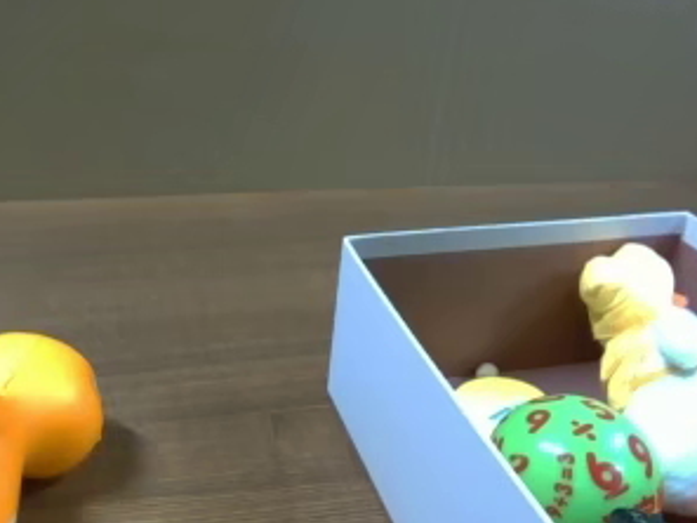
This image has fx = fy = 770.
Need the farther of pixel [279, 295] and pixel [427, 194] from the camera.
Pixel [427, 194]

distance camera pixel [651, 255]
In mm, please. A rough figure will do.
~403 mm

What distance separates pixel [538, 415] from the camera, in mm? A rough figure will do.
~309 mm

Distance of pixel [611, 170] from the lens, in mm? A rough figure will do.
~728 mm

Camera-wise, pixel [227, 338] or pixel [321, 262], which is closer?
Pixel [227, 338]

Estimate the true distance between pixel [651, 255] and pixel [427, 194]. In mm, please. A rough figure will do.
~277 mm

